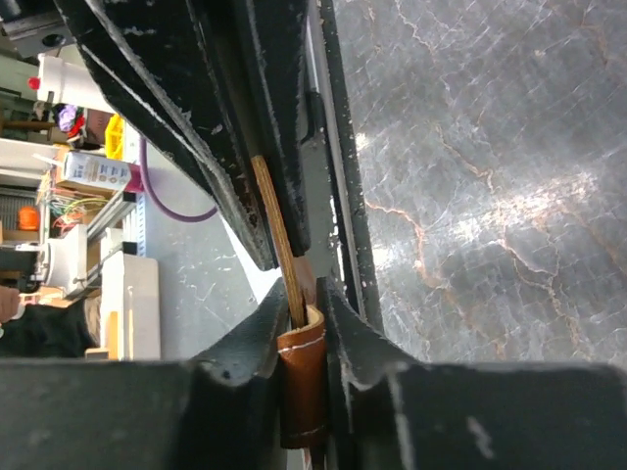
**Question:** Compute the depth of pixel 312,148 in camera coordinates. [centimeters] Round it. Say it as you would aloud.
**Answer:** Forty-three centimetres.

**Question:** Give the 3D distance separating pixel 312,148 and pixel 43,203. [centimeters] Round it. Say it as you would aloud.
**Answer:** Three hundred sixty-five centimetres.

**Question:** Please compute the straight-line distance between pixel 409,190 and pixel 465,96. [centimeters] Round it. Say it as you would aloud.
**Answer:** Eight centimetres.

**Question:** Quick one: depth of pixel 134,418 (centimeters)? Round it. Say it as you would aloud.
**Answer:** Three centimetres.

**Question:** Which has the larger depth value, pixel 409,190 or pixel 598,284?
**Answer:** Pixel 409,190.

